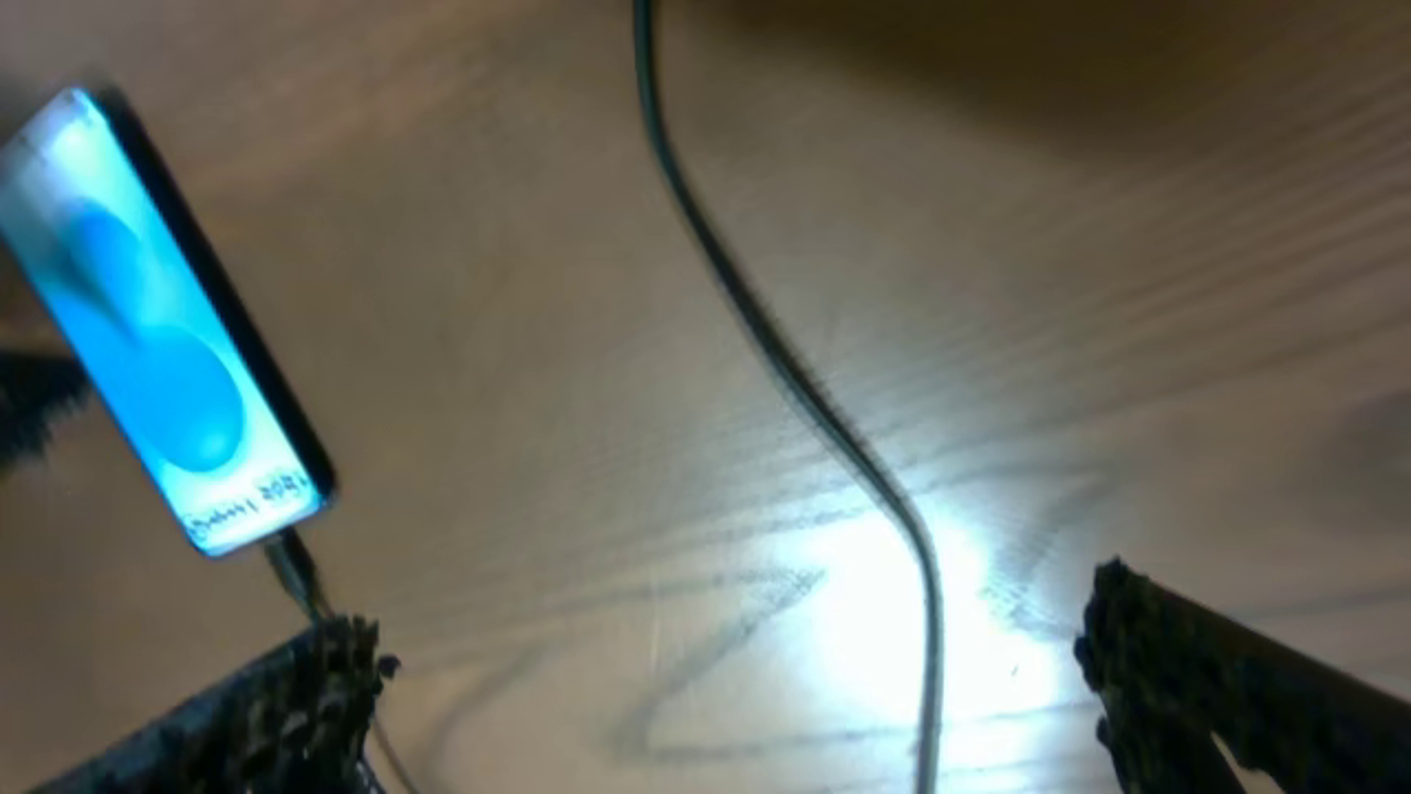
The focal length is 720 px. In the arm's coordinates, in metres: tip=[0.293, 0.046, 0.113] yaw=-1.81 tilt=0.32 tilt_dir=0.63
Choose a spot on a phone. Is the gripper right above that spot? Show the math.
Phone: pixel (111, 245)
Going straight down, the gripper lands at: (804, 421)
Gap right in the image: about -0.243 m
Gap up in the image: about 0.050 m
Image right, in the arm's axes = (cos(yaw), sin(yaw)) = (cos(-1.81), sin(-1.81)) = (-0.237, -0.972)
Image up, in the arm's axes = (-sin(yaw), cos(yaw)) = (0.972, -0.237)
Move = gap right * image right + gap up * image up = -0.243 * (-0.237, -0.972) + 0.050 * (0.972, -0.237) = (0.106, 0.224) m
Goal = tip + move = (0.293, 0.046) + (0.106, 0.224) = (0.399, 0.270) m
Distance to move = sqrt(0.106^2 + 0.224^2) = 0.248 m
Lined up (within 0.02 m)? 0.248 >= 0.02, so no
